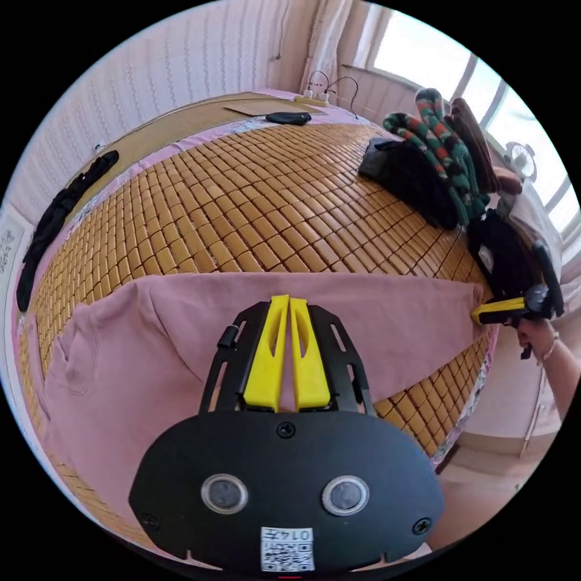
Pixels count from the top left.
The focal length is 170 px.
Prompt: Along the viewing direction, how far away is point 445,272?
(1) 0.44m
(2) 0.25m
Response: (2) 0.25m

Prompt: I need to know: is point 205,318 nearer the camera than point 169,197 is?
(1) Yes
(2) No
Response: (1) Yes

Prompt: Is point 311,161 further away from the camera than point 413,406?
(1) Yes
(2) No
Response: (1) Yes

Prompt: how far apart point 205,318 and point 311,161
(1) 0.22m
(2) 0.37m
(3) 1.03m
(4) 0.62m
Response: (2) 0.37m

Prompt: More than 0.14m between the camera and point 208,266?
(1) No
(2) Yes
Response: (2) Yes

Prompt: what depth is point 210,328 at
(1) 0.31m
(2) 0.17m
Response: (2) 0.17m

